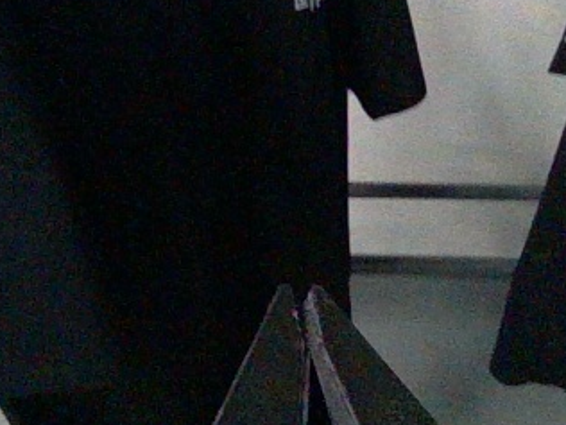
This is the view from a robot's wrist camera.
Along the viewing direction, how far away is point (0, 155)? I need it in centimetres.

34.5 cm.

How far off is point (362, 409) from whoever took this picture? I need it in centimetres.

7.7 cm.

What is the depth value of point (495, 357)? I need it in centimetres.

94.3 cm.

